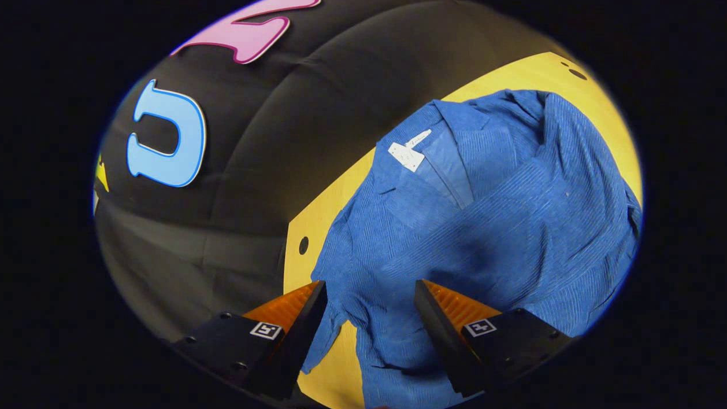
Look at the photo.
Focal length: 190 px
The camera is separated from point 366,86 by 25.4 centimetres.
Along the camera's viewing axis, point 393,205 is 26.9 centimetres out.
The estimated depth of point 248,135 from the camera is 28.2 centimetres.
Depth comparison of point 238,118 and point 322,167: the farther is point 322,167.
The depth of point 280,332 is 6.2 centimetres.
